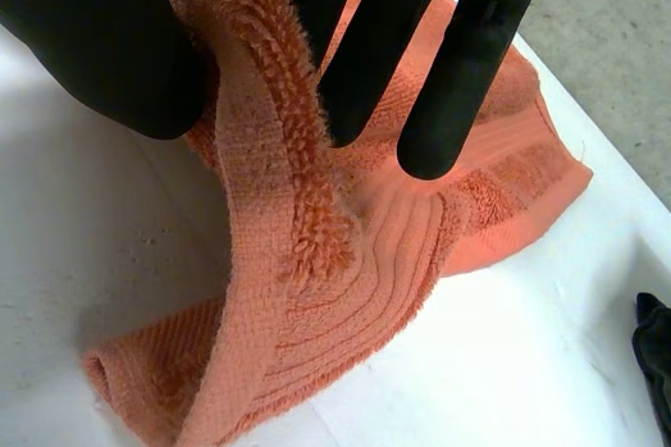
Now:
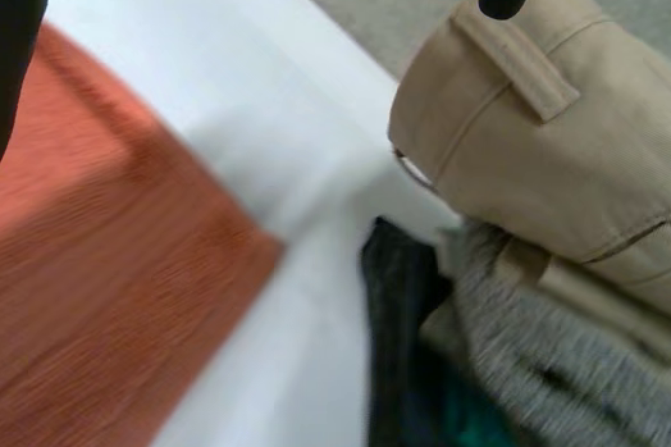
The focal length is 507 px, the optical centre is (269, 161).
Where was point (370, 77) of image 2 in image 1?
[587, 130]
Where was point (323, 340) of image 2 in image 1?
[625, 437]
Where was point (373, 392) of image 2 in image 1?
out of view
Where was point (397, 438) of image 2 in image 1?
out of view
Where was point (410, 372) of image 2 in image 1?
out of view
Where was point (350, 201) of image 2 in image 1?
[609, 271]
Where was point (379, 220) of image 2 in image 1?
[652, 301]
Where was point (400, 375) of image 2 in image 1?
out of view
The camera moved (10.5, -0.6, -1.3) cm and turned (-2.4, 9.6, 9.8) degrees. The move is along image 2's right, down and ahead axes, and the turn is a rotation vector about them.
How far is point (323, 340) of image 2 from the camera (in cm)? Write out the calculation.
In image 1: (625, 437)
Lens distortion: small
Without the rotation = (625, 437) rotated by (2.4, -9.6, -9.8) degrees = (540, 335)
Disparity in x = 540 - 323 = 217 px
Pixels from centre = 540 - 269 = 271 px
Depth = (focal length · move right - pixels from centre · move ahead) / disparity = (507 · 10.5 - 271 · (-1.3)) / 217 = (5323.5 - (-352.3)) / 217 = 5675.8 / 217 = 26.2 cm
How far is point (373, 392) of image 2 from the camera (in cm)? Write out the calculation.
In image 1: out of view, so can't triangulate
Estimated depth ≈ 25.0 cm
